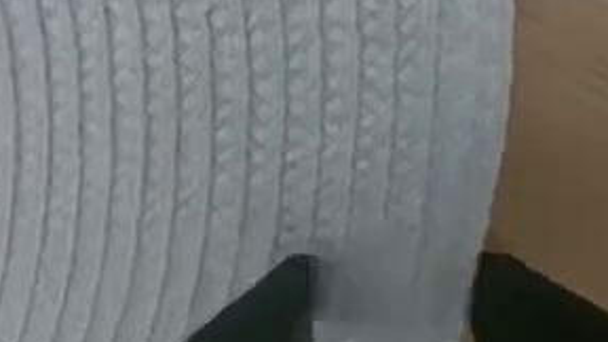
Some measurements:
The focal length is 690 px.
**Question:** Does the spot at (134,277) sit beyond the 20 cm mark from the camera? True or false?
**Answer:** false

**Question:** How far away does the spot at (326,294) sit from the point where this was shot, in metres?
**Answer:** 0.102 m

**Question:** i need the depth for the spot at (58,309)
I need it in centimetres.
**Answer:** 10.8 cm

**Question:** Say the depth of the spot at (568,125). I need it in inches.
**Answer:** 3.6 in

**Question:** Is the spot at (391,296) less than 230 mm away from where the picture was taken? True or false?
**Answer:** true

